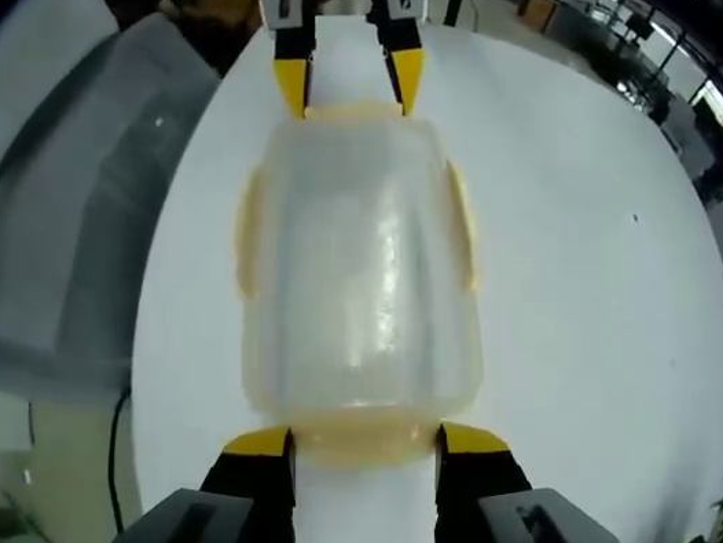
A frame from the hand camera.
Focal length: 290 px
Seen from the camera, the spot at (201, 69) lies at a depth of 29.5 centimeters.
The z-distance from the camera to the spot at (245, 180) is 24.6 centimeters.
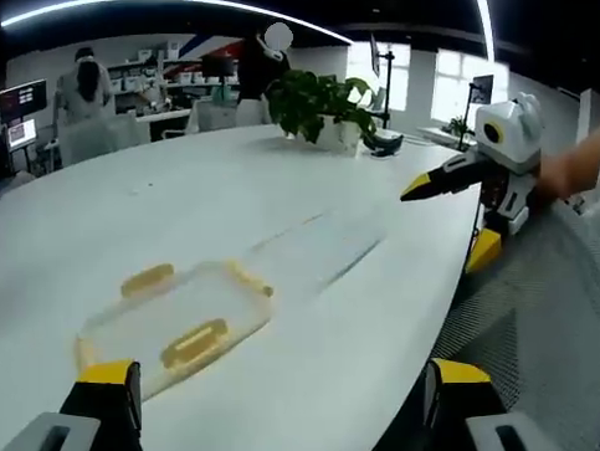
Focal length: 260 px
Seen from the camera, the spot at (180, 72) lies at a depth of 436.3 centimeters.
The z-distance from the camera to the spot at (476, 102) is 229.9 centimeters.
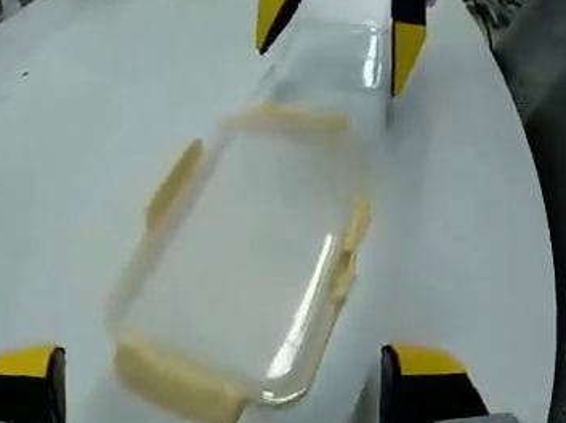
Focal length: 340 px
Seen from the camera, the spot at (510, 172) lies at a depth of 21.2 centimeters.
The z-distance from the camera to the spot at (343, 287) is 16.8 centimeters.
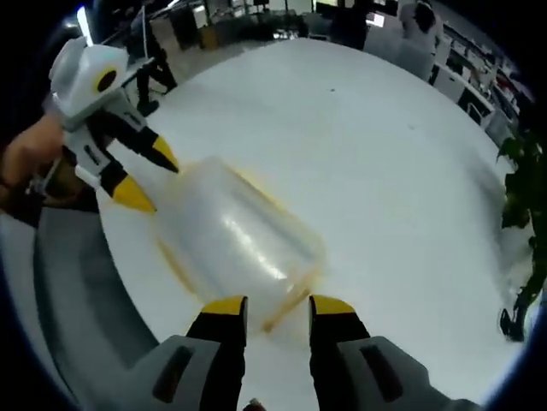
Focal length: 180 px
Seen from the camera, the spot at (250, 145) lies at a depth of 28.8 centimeters.
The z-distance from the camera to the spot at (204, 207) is 24.5 centimeters.
